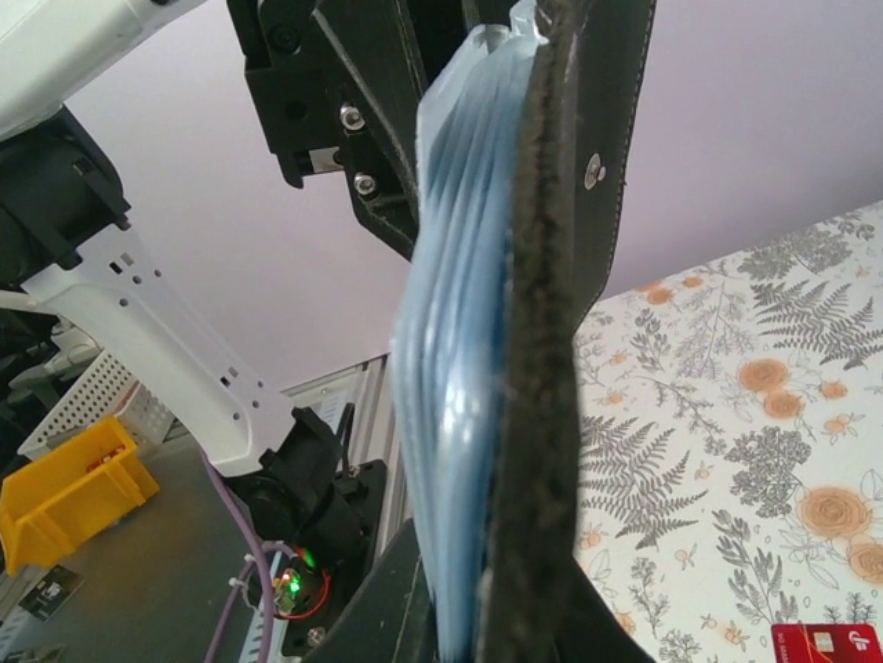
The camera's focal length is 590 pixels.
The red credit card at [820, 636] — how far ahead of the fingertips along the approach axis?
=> Around 16.9cm
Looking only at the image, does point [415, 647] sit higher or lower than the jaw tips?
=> Lower
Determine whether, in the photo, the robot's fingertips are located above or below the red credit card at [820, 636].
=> Above
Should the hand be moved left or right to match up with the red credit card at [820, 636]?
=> Right
